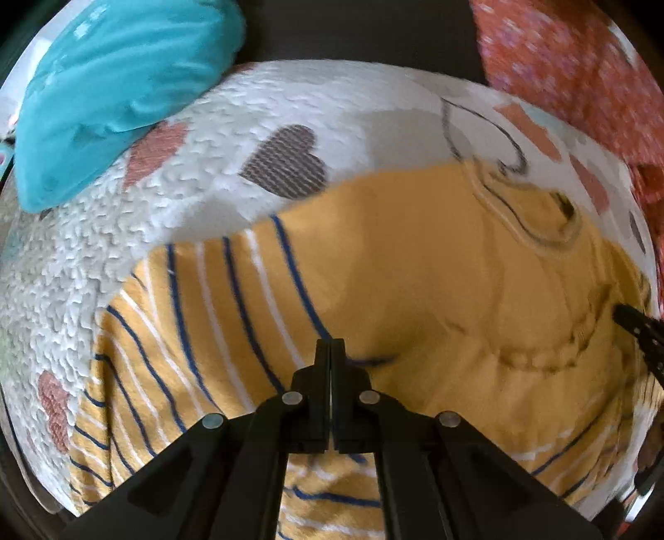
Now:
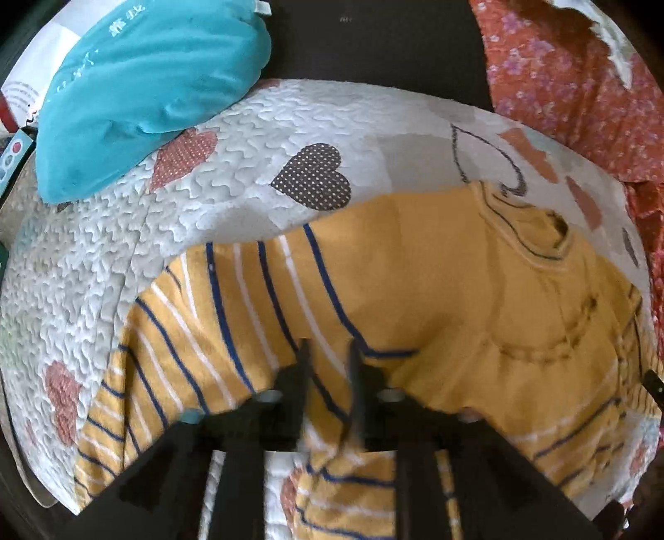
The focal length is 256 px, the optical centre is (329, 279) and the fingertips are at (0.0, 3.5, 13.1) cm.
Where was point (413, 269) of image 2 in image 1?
[395, 259]
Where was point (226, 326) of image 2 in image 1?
[186, 334]
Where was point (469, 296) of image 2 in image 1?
[462, 291]
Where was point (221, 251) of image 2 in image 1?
[182, 251]
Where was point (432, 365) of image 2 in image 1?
[416, 371]
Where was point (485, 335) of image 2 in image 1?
[479, 336]
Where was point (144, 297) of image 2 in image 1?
[114, 304]
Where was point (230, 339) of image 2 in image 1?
[189, 350]
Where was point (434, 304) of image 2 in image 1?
[419, 299]
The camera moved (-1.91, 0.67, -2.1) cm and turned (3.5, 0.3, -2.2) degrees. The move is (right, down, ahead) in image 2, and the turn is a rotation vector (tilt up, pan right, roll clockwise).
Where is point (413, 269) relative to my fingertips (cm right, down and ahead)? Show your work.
In image 1: (395, 259)
Lens distortion: too large to triangulate
Estimated depth ≈ 16.1 cm
Right of the camera = (x − centre x) × depth / focal length = (413 − 329) × 16.1 / 256 = 5.3 cm
Down from the camera = (y − centre y) × depth / focal length = (269 − 279) × 16.1 / 256 = -0.6 cm
Offset = (right, down, depth) − fingertips = (5.3, -0.6, 16.1) − (0.0, 3.5, 13.1) = (5.3, -4.1, 3.0) cm
Between the fingers? no
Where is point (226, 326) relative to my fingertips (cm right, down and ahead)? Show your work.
In image 1: (186, 334)
Lens distortion: too large to triangulate
Estimated depth ≈ 14.1 cm
Right of the camera ≈ -6.1 cm
Down from the camera ≈ 2.7 cm
Offset = (right, down, depth) − fingertips = (-6.1, 2.7, 14.1) − (0.0, 3.5, 13.1) = (-6.1, -0.8, 1.0) cm
Between the fingers? no
